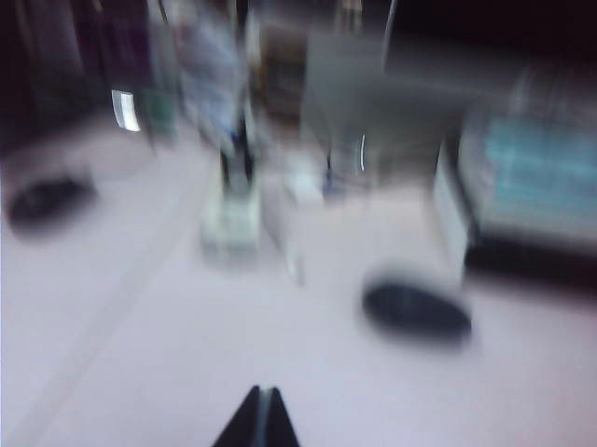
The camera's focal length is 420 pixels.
Q: Any idea how far the spot at column 215, row 174 is from the spot at column 130, row 372 (millimetres)?
A: Around 339 millimeters, point to point.
Q: Looking at this photo, would you say the spot at column 215, row 174 is nearer to the camera than the spot at column 484, row 293? Write 1 for yes and 0 for no.
A: 0
Q: Which of the spot at column 434, row 41 and the spot at column 130, row 372 is at the greater distance from the camera?
A: The spot at column 434, row 41 is further.
Q: Of the two, the spot at column 145, row 283 and the spot at column 41, row 357, which is closest to the camera?
A: Closer: the spot at column 41, row 357
Q: Could you estimate how far the spot at column 389, row 159 is from the camera (millimetres)?
A: About 684 millimeters.
Q: Please estimate how far the spot at column 484, row 293 lies from the spot at column 145, row 283. Measure in millimetres.
A: It comes to 341 millimeters.
